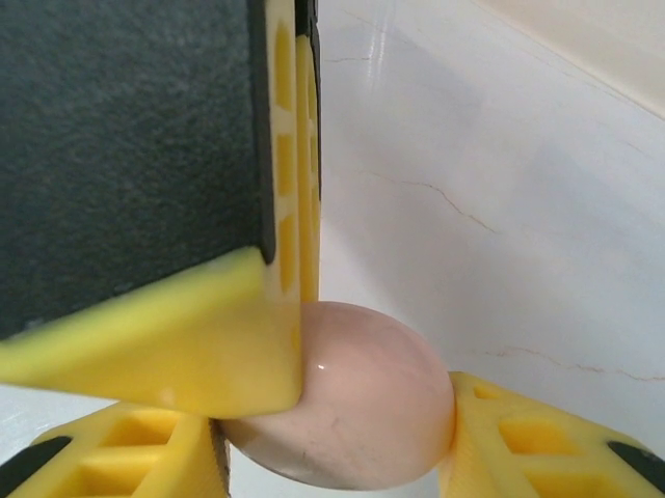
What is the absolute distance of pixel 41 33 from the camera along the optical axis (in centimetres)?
3.9

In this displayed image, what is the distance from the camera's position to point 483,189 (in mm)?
366

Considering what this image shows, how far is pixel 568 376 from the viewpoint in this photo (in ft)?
0.88

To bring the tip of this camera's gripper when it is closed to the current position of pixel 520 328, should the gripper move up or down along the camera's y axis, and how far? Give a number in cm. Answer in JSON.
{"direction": "down", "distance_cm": 2.3}

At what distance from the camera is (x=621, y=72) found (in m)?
0.48

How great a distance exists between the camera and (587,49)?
49.9cm

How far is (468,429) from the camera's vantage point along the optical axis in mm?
66

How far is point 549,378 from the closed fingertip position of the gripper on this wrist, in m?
0.23

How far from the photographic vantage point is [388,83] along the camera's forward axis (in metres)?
0.45

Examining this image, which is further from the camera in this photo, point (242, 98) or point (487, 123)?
point (487, 123)

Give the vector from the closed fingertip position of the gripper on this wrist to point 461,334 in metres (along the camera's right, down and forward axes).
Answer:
(0.091, 0.027, 0.189)

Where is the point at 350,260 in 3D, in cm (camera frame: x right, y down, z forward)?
(1.6, 1.0, 31.3)

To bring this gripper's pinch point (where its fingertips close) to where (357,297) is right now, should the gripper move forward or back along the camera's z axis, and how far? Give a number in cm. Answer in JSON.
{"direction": "forward", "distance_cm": 20.2}

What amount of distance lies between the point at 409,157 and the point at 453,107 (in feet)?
0.33

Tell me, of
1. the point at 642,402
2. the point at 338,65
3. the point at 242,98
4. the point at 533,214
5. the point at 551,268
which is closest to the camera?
the point at 242,98

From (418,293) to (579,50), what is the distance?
1.408 feet

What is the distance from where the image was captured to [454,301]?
29.8 cm

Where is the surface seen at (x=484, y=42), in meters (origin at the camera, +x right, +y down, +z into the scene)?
(0.201, -0.265, 0.521)

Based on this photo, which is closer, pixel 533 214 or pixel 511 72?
pixel 533 214

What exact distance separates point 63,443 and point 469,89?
48.8cm

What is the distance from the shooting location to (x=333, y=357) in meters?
0.07

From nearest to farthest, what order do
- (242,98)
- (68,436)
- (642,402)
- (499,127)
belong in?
(242,98), (68,436), (642,402), (499,127)

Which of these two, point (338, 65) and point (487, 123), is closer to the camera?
point (487, 123)

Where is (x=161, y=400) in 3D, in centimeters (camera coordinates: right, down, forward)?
(-2.5, 2.3, 6.0)

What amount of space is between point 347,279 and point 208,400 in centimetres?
24.3

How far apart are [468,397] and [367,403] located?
0.070 feet
